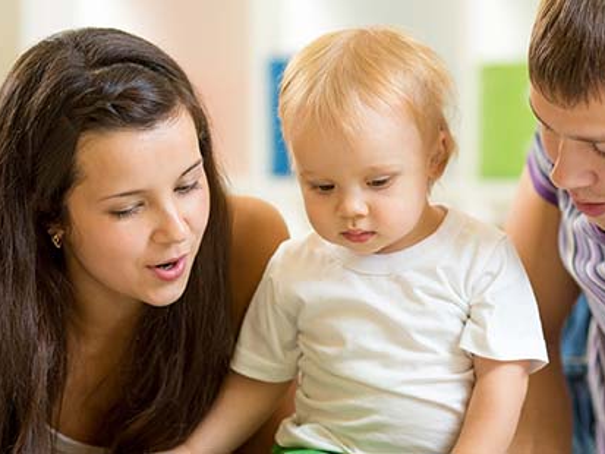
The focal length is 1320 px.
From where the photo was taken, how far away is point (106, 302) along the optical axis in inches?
61.0

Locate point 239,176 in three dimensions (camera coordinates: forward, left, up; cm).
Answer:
(266, 13, 10)

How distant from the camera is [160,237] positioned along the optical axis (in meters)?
1.37

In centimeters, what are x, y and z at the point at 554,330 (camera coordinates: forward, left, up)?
(171, -33, -13)

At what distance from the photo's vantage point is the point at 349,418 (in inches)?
56.6

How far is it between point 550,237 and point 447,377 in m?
0.35

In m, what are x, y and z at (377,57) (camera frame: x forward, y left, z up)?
(1.38, -0.08, 0.18)

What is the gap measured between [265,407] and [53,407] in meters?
0.24

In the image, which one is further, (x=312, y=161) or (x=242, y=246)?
(x=242, y=246)

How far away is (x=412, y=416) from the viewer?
141 cm

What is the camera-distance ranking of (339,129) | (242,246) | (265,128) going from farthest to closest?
(265,128), (242,246), (339,129)

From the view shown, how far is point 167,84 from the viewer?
1403 millimetres

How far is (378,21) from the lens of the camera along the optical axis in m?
2.65

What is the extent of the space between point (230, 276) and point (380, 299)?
26 centimetres

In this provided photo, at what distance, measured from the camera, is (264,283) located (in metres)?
1.50

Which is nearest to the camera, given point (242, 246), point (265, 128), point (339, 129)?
point (339, 129)

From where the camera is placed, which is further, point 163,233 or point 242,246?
point 242,246

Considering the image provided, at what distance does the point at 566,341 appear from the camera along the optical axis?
1.93 metres

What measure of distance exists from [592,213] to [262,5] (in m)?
1.29

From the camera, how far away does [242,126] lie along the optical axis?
2.77 m

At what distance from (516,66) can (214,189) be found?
3.47 ft

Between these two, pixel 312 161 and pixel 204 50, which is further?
pixel 204 50

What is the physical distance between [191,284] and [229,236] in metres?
0.08
